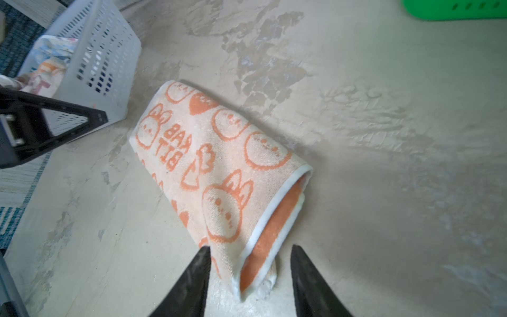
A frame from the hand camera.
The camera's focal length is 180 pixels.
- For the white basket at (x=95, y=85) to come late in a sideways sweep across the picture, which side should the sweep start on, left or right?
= right
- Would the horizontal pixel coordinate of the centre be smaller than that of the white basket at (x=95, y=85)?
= no
